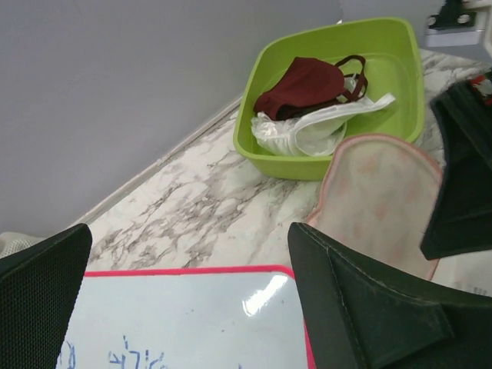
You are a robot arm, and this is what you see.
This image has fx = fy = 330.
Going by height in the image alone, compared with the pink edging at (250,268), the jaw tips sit higher.
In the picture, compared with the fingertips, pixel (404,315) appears lower.
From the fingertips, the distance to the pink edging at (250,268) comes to 6.7in.
